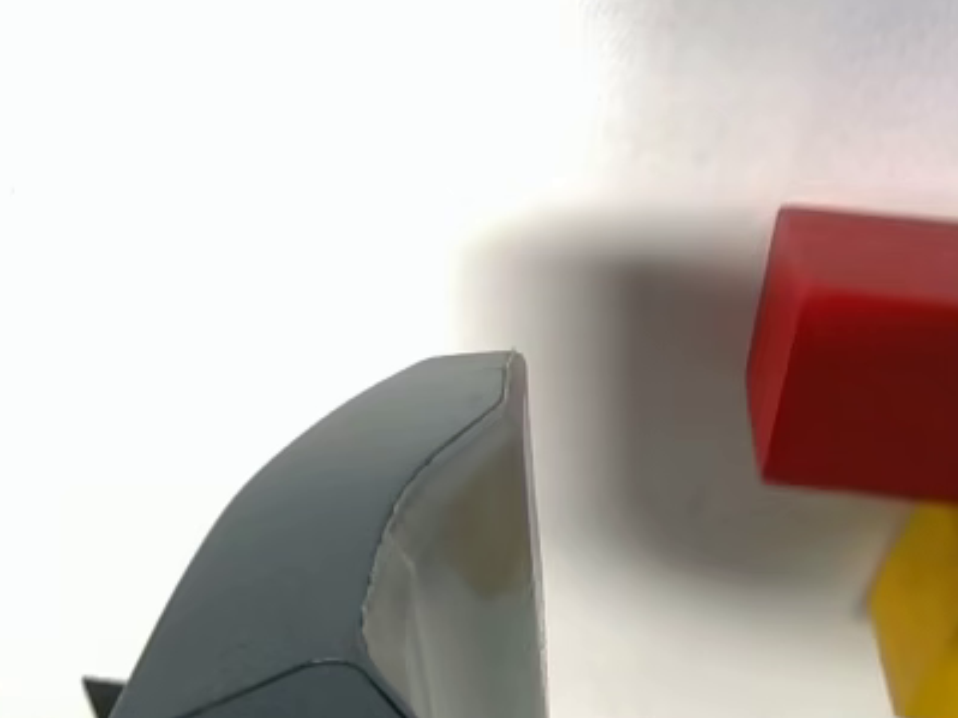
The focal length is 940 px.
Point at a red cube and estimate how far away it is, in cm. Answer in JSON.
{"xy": [896, 339], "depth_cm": 15.4}
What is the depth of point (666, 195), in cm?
18.6
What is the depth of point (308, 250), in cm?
20.3
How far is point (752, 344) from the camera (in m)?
0.198
